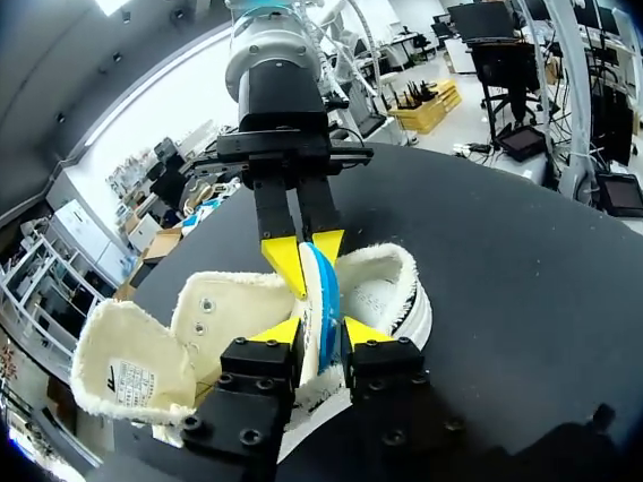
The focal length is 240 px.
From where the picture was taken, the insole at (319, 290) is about 11.4cm away.
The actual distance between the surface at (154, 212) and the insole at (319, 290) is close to 457.3cm.
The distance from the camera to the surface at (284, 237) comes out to 13.6cm.
